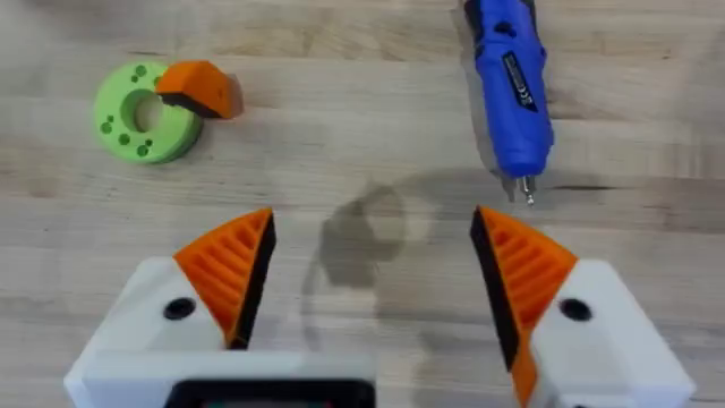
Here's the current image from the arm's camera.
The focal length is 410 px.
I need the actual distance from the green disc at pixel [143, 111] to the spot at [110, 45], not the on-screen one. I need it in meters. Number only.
0.071
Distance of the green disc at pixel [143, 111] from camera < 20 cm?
no
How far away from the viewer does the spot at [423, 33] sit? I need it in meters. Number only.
0.364
